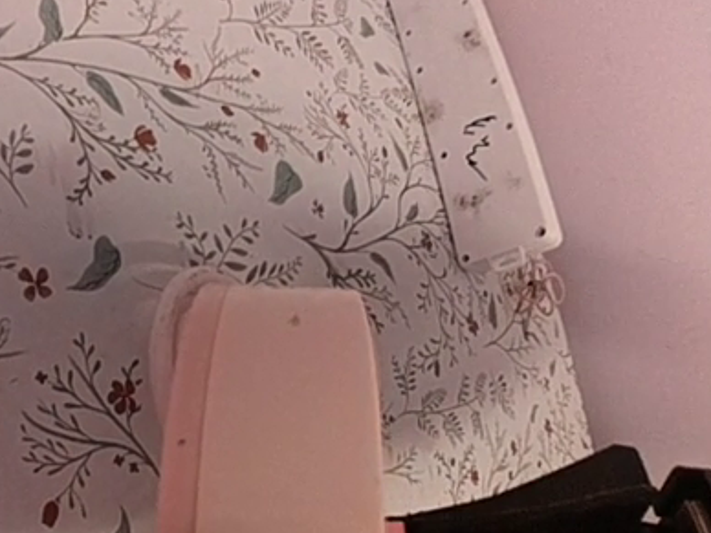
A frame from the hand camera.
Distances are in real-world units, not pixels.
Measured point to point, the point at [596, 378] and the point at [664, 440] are 4.5 in apart.
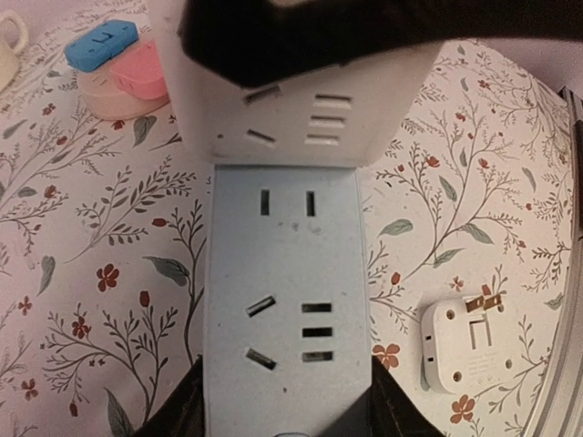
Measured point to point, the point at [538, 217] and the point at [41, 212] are 15.8 in apart.
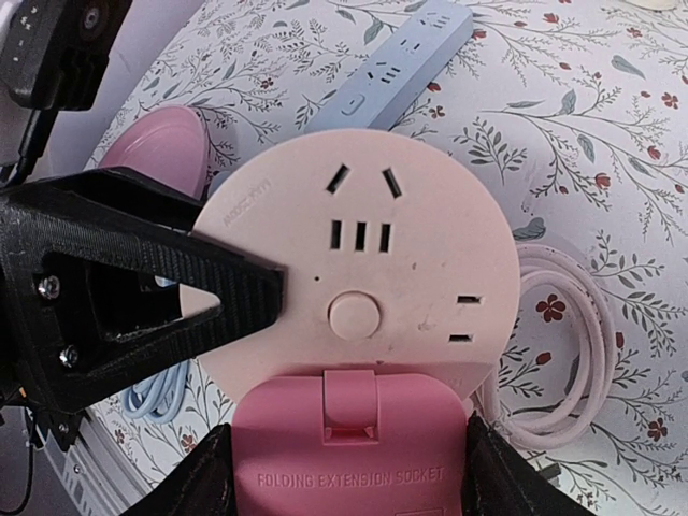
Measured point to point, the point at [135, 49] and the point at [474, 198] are 24.0 in apart.
